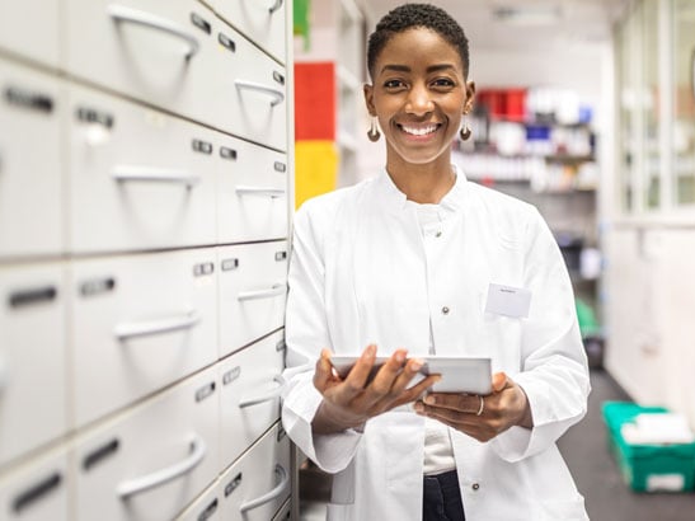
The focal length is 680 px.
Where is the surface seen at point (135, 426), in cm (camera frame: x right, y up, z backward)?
(-24, -19, -80)

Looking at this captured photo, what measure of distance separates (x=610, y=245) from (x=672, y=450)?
9.56ft

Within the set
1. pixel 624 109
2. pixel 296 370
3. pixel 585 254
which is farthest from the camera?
pixel 585 254

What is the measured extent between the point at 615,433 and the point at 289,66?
9.70 ft

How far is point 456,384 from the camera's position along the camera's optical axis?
99 centimetres

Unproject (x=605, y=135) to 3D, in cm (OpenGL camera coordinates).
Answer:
(234, 114, -598)

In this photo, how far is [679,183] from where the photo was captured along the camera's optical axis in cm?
389

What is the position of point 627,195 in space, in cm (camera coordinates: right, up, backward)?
(231, 54, -542)

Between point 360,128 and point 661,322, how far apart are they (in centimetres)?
222

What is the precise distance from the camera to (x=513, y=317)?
121cm

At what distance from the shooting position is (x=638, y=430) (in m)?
3.33

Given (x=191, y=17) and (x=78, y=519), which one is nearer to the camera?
(x=78, y=519)

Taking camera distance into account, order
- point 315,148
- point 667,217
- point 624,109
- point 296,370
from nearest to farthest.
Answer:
point 296,370, point 315,148, point 667,217, point 624,109

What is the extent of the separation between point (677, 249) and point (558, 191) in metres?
3.11

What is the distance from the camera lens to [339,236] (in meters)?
1.28

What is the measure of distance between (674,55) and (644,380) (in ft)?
7.03

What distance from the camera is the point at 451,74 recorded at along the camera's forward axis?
4.11 ft

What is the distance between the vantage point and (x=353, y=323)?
4.02ft

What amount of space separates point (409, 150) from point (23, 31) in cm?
76

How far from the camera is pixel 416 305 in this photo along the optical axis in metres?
1.22

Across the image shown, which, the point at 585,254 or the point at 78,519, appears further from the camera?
the point at 585,254

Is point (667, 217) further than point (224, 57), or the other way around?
point (667, 217)

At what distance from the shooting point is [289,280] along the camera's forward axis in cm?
131
